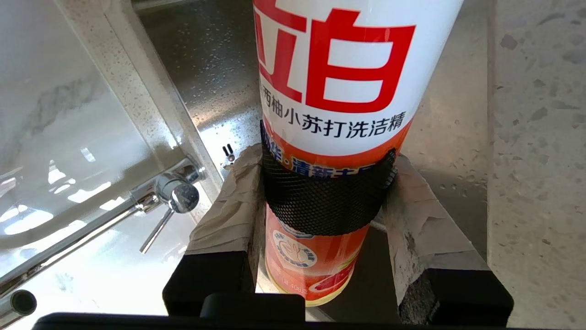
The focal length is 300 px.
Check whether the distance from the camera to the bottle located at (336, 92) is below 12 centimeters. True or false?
true
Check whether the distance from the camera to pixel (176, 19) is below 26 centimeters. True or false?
false
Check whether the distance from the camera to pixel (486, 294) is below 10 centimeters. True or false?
true
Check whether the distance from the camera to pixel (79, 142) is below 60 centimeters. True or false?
true
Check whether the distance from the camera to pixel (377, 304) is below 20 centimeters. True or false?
false
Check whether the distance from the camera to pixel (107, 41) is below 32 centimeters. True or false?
false
